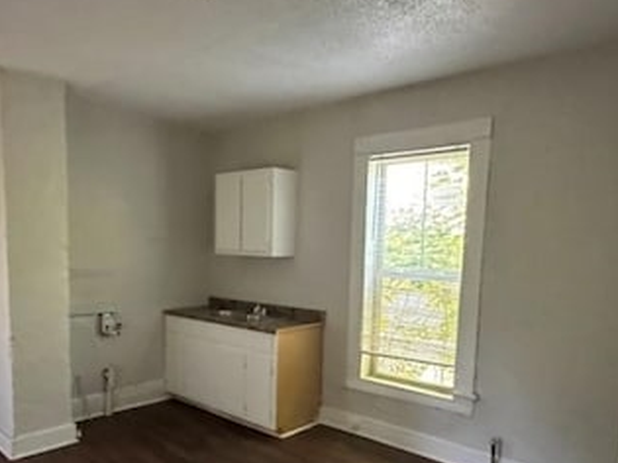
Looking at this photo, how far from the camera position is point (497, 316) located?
347 centimetres

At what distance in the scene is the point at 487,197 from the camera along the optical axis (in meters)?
3.54

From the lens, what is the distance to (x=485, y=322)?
3.51 metres

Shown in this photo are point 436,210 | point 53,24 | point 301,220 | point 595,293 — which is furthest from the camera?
point 301,220

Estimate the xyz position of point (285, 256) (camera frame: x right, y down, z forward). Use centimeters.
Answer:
(-23, 24, 451)

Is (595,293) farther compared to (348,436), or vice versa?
(348,436)

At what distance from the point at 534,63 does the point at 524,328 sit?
1576 mm

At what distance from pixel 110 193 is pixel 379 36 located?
262cm

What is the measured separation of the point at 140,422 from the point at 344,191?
2524mm

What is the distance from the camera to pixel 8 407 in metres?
3.26

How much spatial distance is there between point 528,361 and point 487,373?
10.6 inches

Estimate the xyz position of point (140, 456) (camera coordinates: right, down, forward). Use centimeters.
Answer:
(-120, 159, 340)

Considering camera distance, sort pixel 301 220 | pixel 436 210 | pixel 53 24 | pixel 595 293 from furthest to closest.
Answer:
pixel 301 220 > pixel 436 210 > pixel 595 293 > pixel 53 24

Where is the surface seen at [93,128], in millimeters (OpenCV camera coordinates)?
(-1825, -840, 4312)

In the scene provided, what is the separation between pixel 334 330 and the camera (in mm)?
4221

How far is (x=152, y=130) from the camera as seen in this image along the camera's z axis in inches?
186

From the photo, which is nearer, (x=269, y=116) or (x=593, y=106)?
(x=593, y=106)

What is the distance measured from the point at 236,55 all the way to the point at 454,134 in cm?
151

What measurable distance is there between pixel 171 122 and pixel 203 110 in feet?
1.70

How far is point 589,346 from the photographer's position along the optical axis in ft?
10.3

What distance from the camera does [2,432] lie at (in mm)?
3313

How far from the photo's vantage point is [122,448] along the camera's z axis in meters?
3.51
